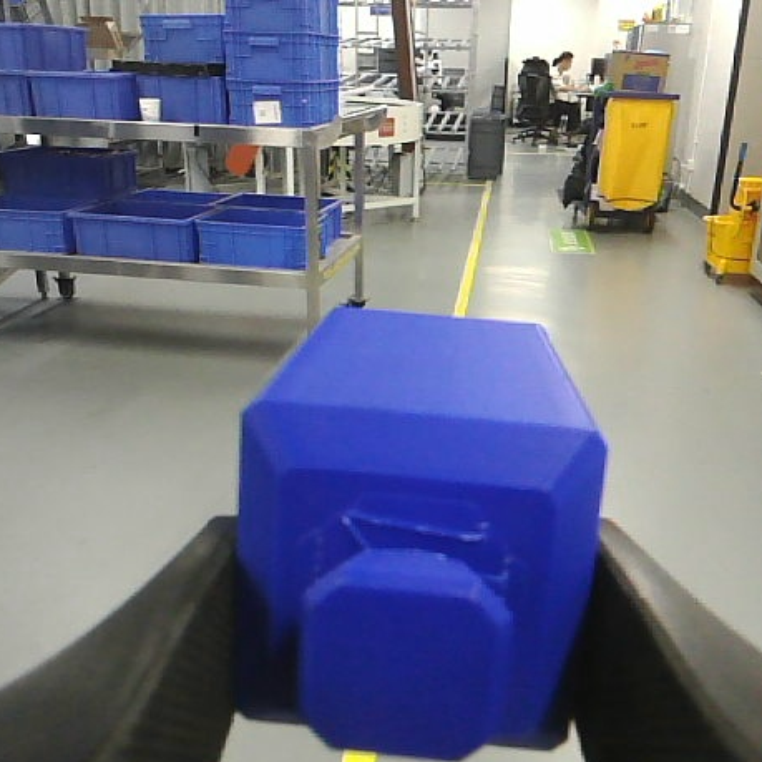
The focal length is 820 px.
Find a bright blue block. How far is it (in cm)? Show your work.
Position in the image: (424, 498)
Edges: (237, 519), (597, 551)
Size in pixels = sqrt((597 - 237)^2 + (551 - 519)^2) = 361 px
True size: about 4.7 cm
Depth = focal length * true size / size in pixels = 820 * 4.7 / 361 = 10.7 cm
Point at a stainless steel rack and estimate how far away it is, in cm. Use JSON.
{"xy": [133, 120], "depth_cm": 294.4}
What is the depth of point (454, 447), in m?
0.104
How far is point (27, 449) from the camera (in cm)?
242.8
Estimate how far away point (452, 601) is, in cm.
9.3
